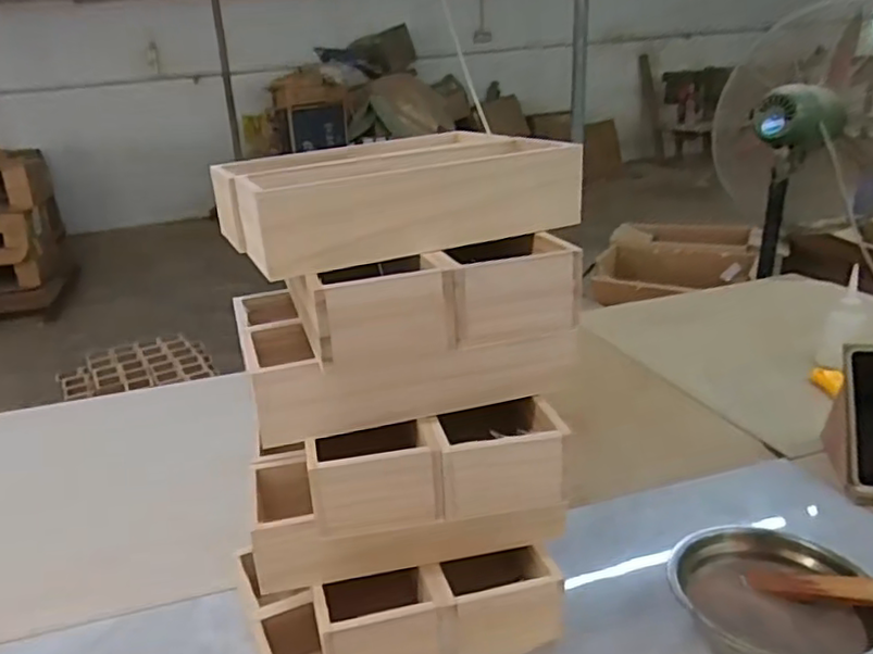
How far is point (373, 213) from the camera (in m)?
0.564
